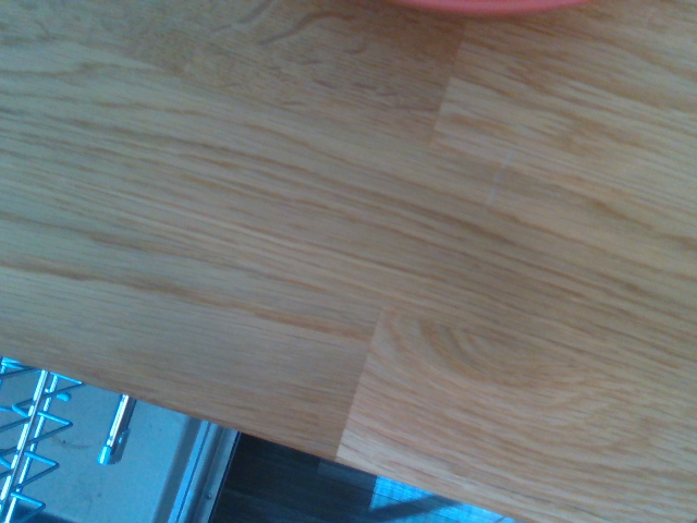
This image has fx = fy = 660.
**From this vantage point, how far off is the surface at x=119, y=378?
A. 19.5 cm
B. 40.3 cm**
A

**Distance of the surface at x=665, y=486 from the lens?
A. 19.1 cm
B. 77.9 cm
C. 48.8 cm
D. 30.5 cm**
A

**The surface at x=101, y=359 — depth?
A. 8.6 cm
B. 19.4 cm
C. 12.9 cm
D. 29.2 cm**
B

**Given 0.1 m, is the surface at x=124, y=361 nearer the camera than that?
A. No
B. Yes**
A

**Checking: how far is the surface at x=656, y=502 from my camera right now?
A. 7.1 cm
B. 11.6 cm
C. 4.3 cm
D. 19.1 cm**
D

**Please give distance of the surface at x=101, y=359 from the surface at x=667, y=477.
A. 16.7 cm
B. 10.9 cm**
A

